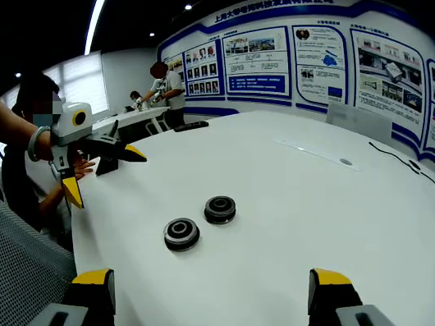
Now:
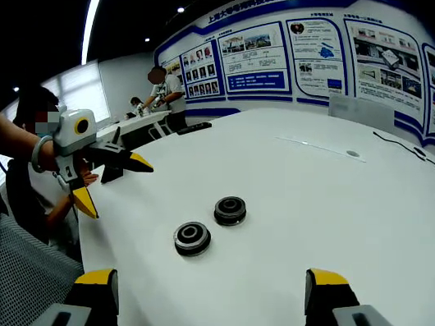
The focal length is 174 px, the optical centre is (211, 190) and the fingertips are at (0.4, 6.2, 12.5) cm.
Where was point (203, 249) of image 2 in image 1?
[192, 244]
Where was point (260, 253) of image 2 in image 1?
[248, 252]
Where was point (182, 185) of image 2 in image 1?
[175, 181]
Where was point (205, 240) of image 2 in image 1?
[194, 236]
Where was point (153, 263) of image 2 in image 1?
[141, 256]
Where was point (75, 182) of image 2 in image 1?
[66, 172]
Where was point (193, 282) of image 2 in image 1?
[181, 276]
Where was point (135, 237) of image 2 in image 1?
[125, 231]
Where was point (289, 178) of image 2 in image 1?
[281, 181]
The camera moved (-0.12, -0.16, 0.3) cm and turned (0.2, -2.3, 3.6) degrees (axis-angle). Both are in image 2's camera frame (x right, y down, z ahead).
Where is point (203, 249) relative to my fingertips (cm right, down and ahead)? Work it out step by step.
In image 1: (192, 244)
Lens distortion: small
Corrected for the turn = (192, 244) rotated by (-0.2, 2.3, -3.6) degrees = (202, 245)
Parallax in y = 245 − 249 = -4 px, too small to triangulate
Depth by eye ≈ 19.2 cm
Right of the camera ≈ -1.0 cm
Down from the camera ≈ 6.8 cm
From the fingertips = (right, down, depth) − fingertips = (-1.0, 6.8, 19.2) − (0.4, 6.2, 12.5) = (-1.4, 0.6, 6.7) cm
Between the fingers? no
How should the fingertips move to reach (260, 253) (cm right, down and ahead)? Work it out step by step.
In image 1: (248, 252)
Lens distortion: small
Corrected for the turn = (248, 252) rotated by (-0.2, 2.3, -3.6) degrees = (259, 251)
Parallax in y = 251 − 253 = -2 px, too small to triangulate
Depth by eye ≈ 18.2 cm
Right of the camera ≈ 5.5 cm
Down from the camera ≈ 7.1 cm
From the fingertips = (right, down, depth) − fingertips = (5.5, 7.1, 18.2) − (0.4, 6.2, 12.5) = (5.1, 0.9, 5.7) cm
Between the fingers? no
